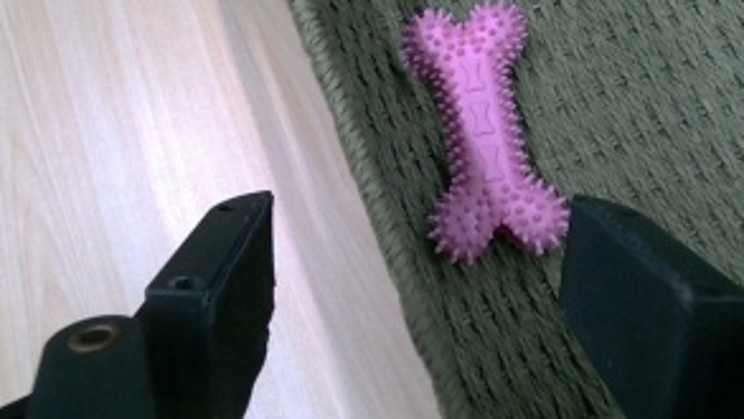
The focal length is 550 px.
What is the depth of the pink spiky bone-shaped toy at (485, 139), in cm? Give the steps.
Physical span ≈ 9.6 cm
Endpoints: (467, 18), (500, 231)
Span in pixels = √((500 - 467)² + (231 - 18)²) = 216 px
Distance from the camera = focal length · physical span / span in pixels = 550 · 9.6 / 216 = 24.4 cm
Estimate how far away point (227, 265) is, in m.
0.08
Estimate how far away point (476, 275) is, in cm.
24.8
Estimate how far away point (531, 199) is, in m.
0.23
